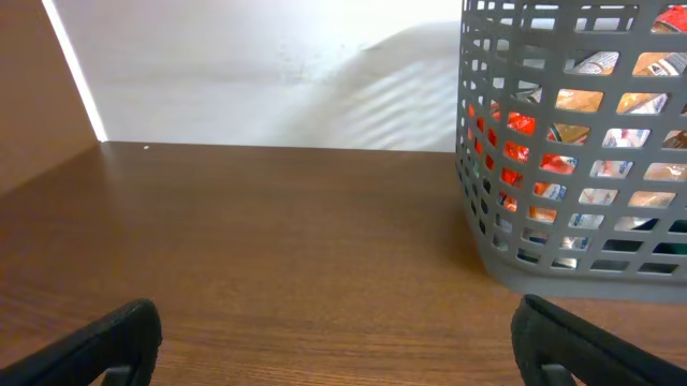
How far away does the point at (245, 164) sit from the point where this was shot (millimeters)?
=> 580 mm.
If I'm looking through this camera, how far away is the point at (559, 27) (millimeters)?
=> 197 mm.
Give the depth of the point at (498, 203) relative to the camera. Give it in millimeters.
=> 302 mm.
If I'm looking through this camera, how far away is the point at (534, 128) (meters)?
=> 0.252 m.
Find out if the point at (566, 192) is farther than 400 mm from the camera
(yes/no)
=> No.
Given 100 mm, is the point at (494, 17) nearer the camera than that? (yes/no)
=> No.
